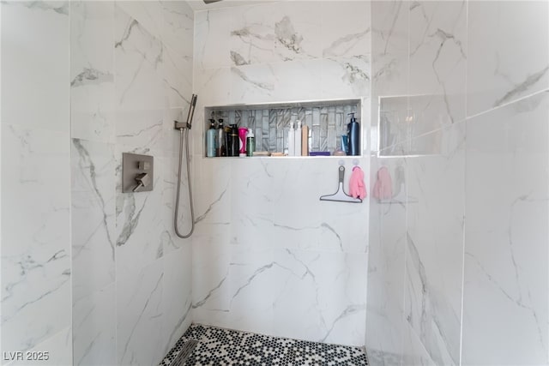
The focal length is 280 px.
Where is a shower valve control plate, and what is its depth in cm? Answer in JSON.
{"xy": [136, 172], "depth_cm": 129.4}
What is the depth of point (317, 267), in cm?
159.7
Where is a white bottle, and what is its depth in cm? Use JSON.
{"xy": [298, 140], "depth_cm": 162.5}
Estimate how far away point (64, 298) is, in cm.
99.9
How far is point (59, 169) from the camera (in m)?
0.977
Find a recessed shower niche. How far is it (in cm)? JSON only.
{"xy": [286, 114], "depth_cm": 173.2}
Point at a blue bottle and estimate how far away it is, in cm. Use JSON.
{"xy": [353, 136], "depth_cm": 155.4}
